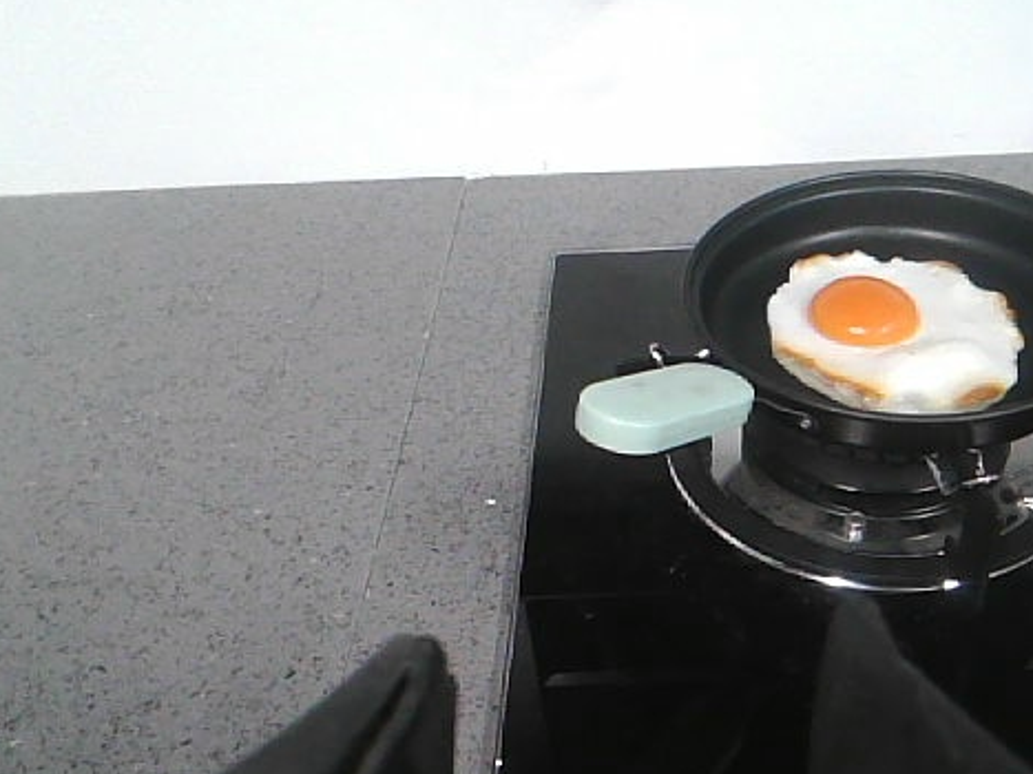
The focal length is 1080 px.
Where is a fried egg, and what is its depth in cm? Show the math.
Pixel: (901, 335)
Opposite edges: (768, 321), (1021, 348)
Size in the image = √((1021 - 768)² + (348 - 321)²) = 254 px
Physical size ≈ 9.1 cm
Distance from the camera = focal length × physical size / size in the image = 1080 × 9.1 / 254 = 38.7 cm
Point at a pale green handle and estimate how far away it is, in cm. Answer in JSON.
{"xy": [649, 412], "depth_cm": 31.0}
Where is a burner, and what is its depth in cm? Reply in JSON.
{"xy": [837, 534], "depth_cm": 40.7}
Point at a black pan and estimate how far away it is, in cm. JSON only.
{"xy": [1018, 242], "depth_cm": 43.7}
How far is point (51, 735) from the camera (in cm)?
37.4
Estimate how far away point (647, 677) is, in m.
0.377
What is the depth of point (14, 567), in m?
0.434
